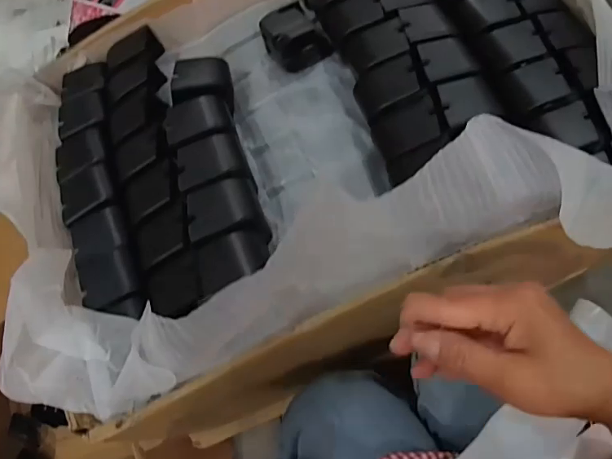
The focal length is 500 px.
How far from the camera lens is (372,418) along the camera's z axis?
0.439 metres

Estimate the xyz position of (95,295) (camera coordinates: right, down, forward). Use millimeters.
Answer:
(-224, 62, 498)

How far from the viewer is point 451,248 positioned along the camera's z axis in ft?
1.361

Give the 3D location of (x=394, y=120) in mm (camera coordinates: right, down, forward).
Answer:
(88, -113, 497)

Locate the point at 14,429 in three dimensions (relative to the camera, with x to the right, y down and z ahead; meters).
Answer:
(-0.677, 0.415, 0.934)

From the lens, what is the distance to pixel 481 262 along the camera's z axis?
41.3 cm

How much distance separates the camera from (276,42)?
572 mm

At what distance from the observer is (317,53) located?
0.613 metres

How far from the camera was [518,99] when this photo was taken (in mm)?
472

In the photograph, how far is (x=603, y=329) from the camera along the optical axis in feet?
1.280

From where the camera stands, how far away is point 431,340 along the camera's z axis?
27.5 centimetres

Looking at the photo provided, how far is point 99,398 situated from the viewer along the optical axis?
439 millimetres
